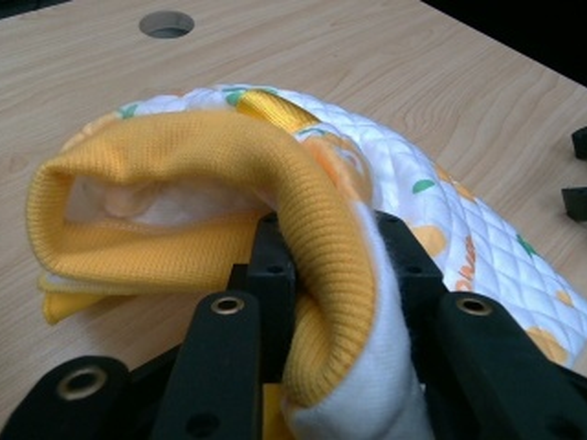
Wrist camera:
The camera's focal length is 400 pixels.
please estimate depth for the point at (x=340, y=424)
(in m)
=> 0.069 metres.
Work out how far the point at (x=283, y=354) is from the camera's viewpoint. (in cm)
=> 8.0 centimetres.
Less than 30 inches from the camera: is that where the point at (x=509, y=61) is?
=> Yes.
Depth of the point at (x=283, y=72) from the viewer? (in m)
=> 0.335 metres.
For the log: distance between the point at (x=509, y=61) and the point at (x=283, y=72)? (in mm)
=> 220 millimetres.
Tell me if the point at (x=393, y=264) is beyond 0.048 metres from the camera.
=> Yes.
